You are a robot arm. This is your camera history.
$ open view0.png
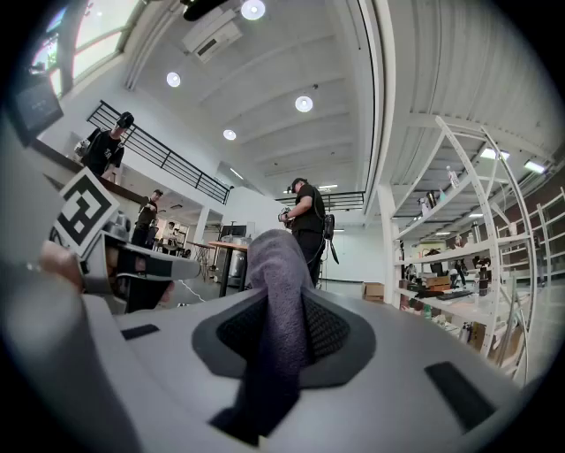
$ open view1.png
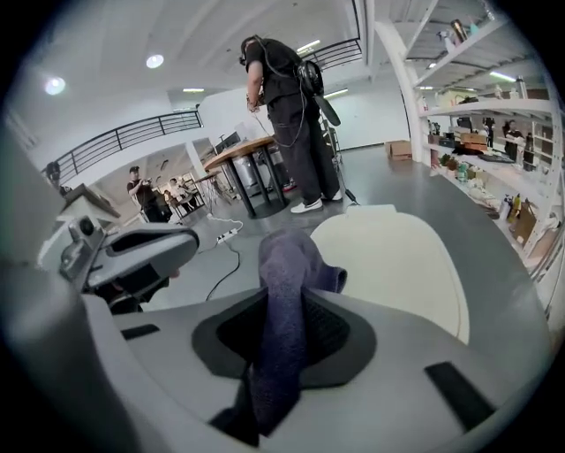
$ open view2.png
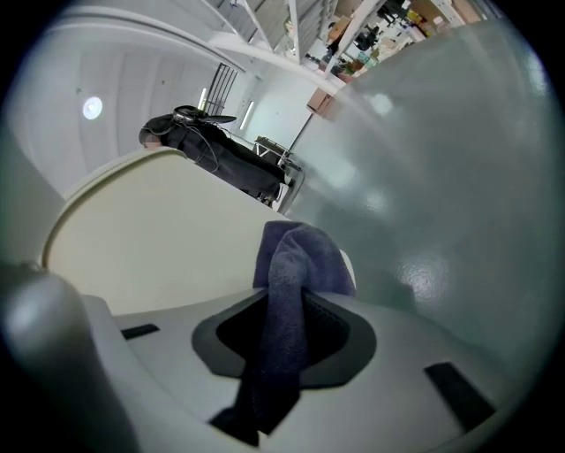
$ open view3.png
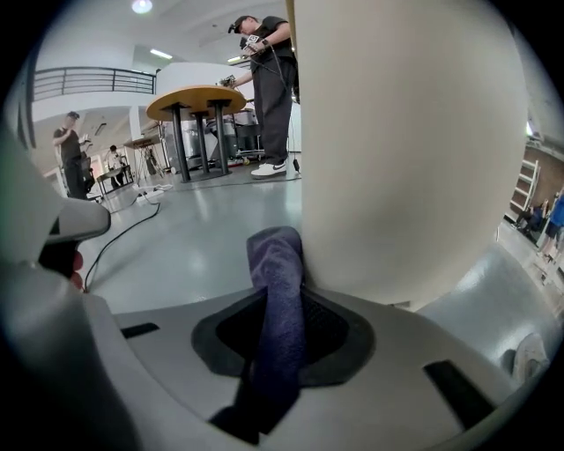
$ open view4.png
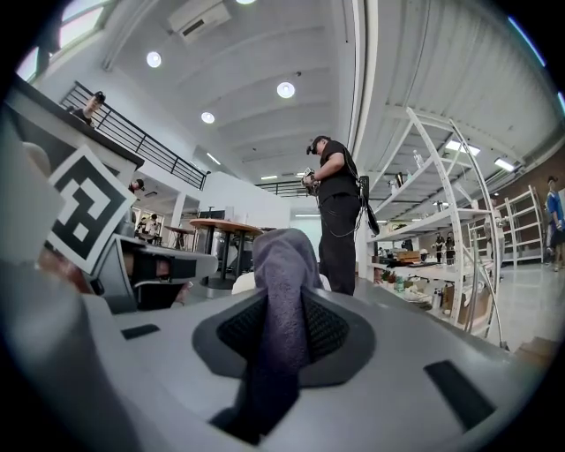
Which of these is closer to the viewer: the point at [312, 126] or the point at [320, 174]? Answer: the point at [320, 174]
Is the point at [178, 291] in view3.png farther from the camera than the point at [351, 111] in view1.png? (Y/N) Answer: N
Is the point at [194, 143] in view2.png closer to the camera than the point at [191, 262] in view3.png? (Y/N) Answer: N
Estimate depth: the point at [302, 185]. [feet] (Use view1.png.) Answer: 3.5 feet
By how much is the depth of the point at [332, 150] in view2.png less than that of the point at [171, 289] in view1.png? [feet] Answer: 0.8 feet
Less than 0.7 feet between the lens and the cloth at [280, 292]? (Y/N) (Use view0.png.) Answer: Y
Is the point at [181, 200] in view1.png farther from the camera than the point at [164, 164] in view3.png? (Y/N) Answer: Y
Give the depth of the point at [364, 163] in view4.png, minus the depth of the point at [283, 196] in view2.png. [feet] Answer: 4.5 feet
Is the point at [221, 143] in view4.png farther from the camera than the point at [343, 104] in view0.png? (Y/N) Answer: Y
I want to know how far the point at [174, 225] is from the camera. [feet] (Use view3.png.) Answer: 1.3 feet
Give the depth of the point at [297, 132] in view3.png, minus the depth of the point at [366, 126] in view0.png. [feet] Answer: 4.7 feet
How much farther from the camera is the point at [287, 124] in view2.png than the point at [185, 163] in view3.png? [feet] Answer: 11.3 feet
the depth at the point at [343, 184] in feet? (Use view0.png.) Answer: 24.6 feet
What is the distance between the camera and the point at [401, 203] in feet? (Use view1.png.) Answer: 2.8 feet
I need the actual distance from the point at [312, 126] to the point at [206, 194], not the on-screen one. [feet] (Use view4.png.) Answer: 17.6 feet
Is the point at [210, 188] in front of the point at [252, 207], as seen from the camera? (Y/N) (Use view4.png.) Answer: N
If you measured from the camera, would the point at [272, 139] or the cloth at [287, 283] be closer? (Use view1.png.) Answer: the cloth at [287, 283]
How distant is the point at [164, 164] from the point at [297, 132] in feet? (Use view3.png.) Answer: 16.3 feet
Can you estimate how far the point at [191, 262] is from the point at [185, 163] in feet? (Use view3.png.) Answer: 4.1 feet
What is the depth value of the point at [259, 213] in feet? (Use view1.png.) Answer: 5.4 feet
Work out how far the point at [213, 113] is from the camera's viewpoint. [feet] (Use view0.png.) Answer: 13.4 feet
